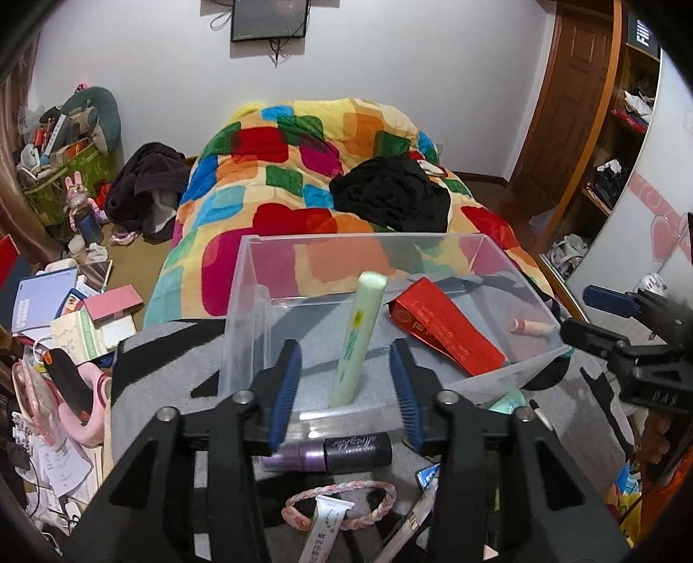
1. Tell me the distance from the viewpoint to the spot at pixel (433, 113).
61 inches.
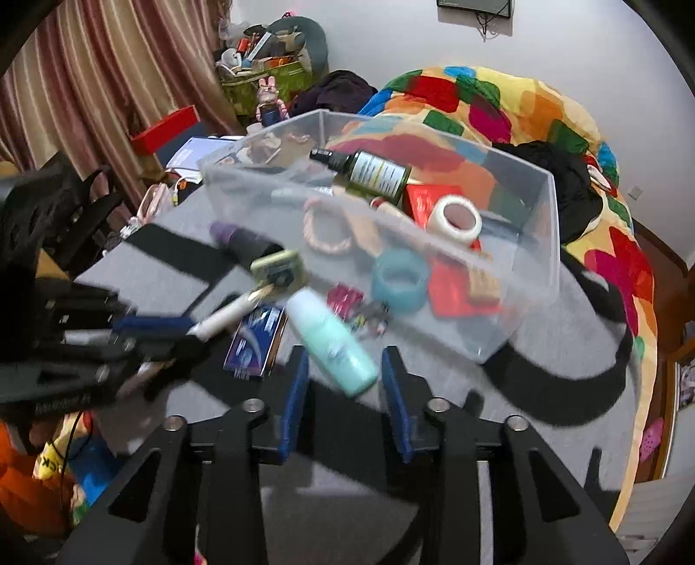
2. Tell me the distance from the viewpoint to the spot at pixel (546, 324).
6 inches.
